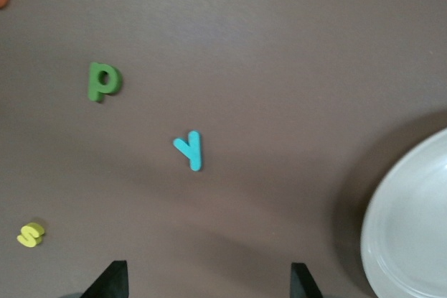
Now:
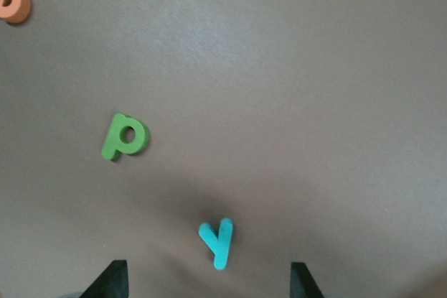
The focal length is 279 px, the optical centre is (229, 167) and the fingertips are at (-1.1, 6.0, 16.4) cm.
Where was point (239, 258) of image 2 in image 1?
[210, 161]
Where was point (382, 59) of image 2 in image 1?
out of view
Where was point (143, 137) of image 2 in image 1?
[116, 78]
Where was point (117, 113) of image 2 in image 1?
[92, 62]
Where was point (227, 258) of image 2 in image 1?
[200, 161]
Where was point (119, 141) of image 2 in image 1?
[97, 83]
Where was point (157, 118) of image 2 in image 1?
[128, 64]
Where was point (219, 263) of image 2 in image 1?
[195, 166]
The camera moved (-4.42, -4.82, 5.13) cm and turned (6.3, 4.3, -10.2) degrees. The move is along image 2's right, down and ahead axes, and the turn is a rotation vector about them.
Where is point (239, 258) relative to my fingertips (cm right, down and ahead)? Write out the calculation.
Match in image 1: (210, 161)
Lens distortion: small
Corrected for the turn = (210, 161) rotated by (-6.3, -4.3, 10.2) degrees = (187, 186)
Parallax in y = 186 - 258 = -72 px
Pixels from centre = 186 - 167 = 19 px
Depth = (focal length · move down - pixels from centre · move ahead) / parallax = (279 · (-4.82) - 19 · 5.13) / (-72) = (-1344.78 - 97.47) / (-72) = -1442.25 / (-72) = 20.0 cm
Right of the camera = (x - centre x) · depth / focal length = (239 - 229) · 20.0 / 279 = 0.7 cm
Down from the camera = (y - centre y) · depth / focal length = (258 - 167) · 20.0 / 279 = 6.5 cm
Offset = (right, down, depth) - fingertips = (0.7, 6.5, 20.0) - (-1.1, 6.0, 16.4) = (1.8, 0.5, 3.6) cm
Between the fingers? no
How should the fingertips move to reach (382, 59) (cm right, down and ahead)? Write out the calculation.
Match in image 1: out of view, so can't triangulate
Depth ≈ 17.6 cm
Right of the camera ≈ 9.8 cm
Down from the camera ≈ -6.9 cm
Offset = (right, down, depth) - fingertips = (9.8, -6.9, 17.6) - (-1.1, 6.0, 16.4) = (10.9, -12.9, 1.2) cm
Between the fingers? no
